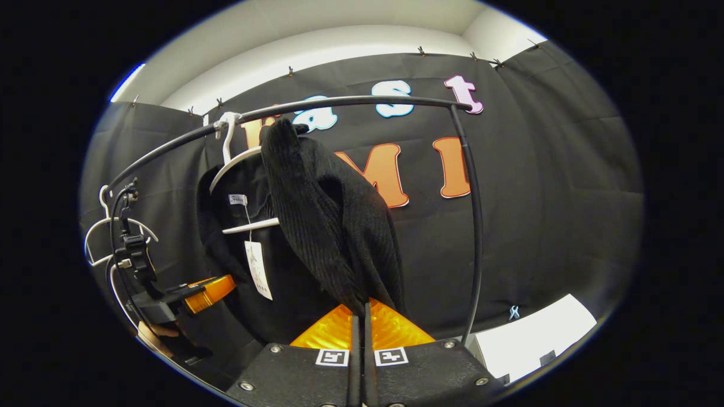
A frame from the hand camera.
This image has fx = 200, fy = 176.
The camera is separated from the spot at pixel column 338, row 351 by 0.063 m.
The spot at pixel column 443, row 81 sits 0.798 m from the camera.
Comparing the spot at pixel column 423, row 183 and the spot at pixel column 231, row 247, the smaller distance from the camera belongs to the spot at pixel column 231, row 247.
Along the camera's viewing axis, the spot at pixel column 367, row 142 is 0.882 m out.
